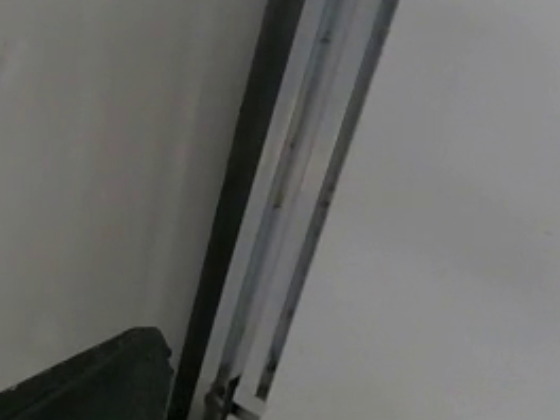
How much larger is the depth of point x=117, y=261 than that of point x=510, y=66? 4.5 in
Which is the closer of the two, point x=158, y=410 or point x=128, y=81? point x=158, y=410
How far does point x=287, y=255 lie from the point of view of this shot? 15.0 in
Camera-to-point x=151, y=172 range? 15.7 in
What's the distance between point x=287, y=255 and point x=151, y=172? 2.9 in
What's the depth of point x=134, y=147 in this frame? 14.9 in
